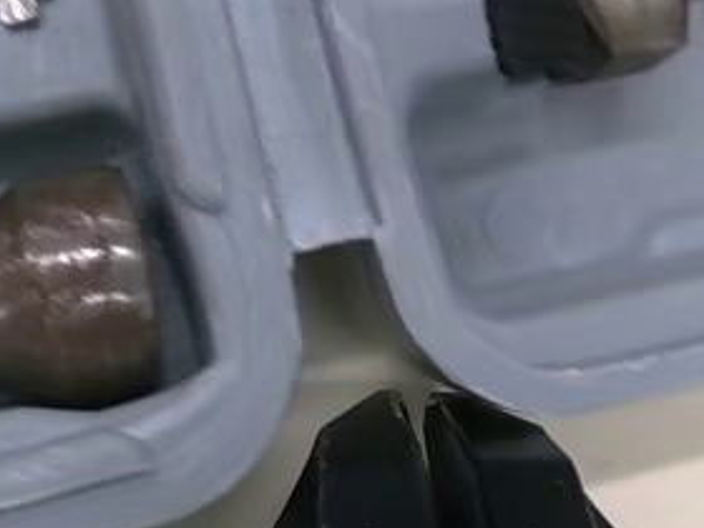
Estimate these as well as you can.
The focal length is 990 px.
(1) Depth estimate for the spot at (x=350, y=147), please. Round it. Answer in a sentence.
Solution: The range from the camera to the spot at (x=350, y=147) is 9cm.
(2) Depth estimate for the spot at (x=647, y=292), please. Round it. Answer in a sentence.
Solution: The range from the camera to the spot at (x=647, y=292) is 9cm.
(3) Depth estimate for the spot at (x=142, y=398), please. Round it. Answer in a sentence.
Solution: The range from the camera to the spot at (x=142, y=398) is 8cm.
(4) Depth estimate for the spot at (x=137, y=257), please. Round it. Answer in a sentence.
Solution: The range from the camera to the spot at (x=137, y=257) is 8cm.
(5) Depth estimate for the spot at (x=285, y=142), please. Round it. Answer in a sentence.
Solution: The range from the camera to the spot at (x=285, y=142) is 9cm.
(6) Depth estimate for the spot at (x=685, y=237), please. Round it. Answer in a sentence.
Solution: The range from the camera to the spot at (x=685, y=237) is 11cm.
